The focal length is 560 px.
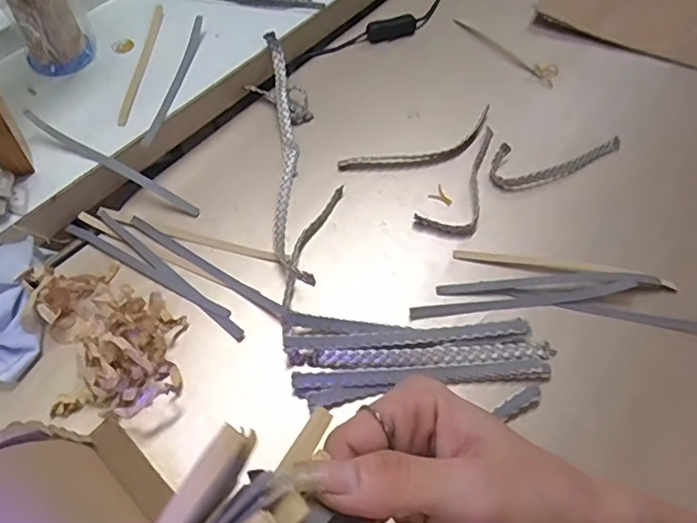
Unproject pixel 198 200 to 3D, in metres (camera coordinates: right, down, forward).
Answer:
(-0.146, -0.059, 0.537)

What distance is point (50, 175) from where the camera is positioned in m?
0.512

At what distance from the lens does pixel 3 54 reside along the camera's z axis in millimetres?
588

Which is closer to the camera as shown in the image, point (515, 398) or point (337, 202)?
point (515, 398)

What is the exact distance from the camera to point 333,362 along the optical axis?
0.450 meters

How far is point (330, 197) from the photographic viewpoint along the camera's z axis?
0.535 m

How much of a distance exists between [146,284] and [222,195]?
11.6cm

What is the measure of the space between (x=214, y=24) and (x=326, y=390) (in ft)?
1.433

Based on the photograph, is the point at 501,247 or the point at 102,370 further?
the point at 501,247

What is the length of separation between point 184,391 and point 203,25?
16.35 inches

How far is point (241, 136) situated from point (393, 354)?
0.290 m

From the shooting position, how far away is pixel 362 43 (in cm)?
68.3

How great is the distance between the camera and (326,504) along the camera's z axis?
18.6cm

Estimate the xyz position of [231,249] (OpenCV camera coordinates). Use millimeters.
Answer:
(-107, -11, 510)

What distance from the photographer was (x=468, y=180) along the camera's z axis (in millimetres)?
548

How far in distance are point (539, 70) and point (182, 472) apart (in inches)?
21.84

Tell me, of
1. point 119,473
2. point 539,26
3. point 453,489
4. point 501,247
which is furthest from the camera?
point 539,26

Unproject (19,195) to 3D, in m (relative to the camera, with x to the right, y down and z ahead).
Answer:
(-0.298, -0.060, 0.495)

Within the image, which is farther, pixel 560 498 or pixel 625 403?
pixel 625 403

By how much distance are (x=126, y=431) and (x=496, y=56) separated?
1.844 feet

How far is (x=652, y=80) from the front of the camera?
0.629m

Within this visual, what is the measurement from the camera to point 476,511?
0.187 m

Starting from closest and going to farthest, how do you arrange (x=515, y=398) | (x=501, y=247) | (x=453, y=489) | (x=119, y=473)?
(x=453, y=489), (x=119, y=473), (x=515, y=398), (x=501, y=247)
